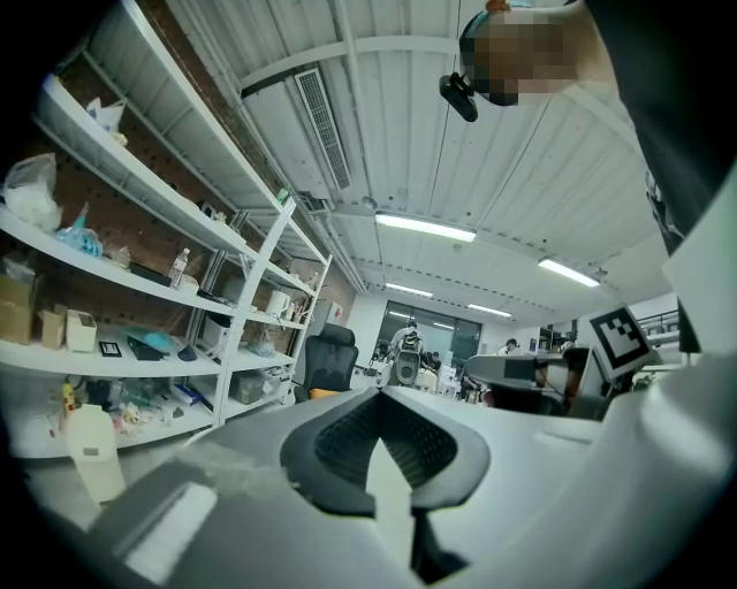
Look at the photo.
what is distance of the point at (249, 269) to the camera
1.15 m.
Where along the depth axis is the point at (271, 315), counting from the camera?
1.45 m.
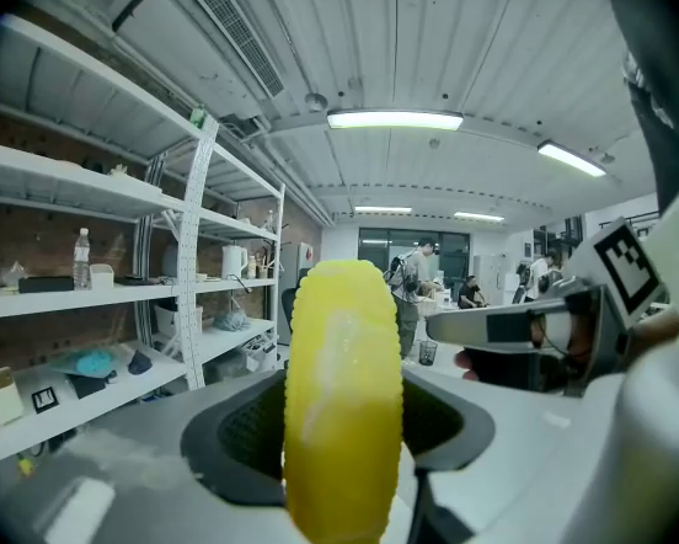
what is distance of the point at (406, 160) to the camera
2.45 m.
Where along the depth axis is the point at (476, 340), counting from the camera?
0.11 m.
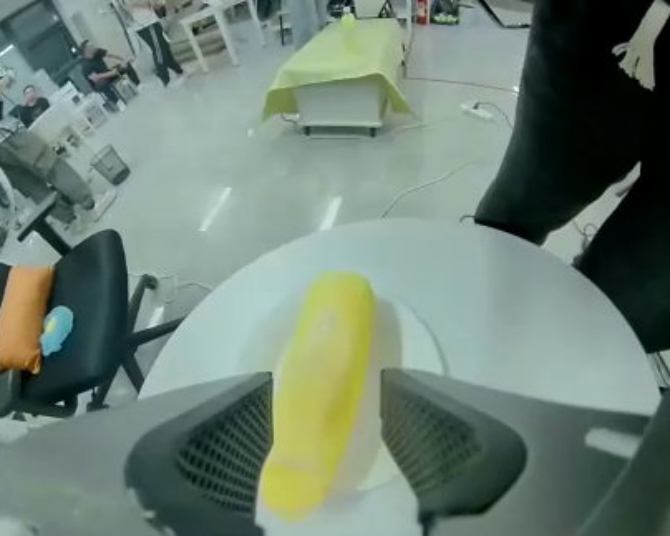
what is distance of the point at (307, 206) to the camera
1.13 m.
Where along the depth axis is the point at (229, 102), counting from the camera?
1.79 m.
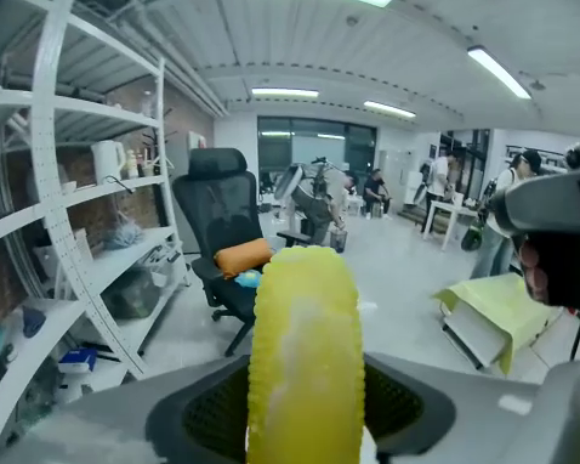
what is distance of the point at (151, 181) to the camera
1.14 m.
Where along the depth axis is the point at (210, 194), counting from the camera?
1.00 m.
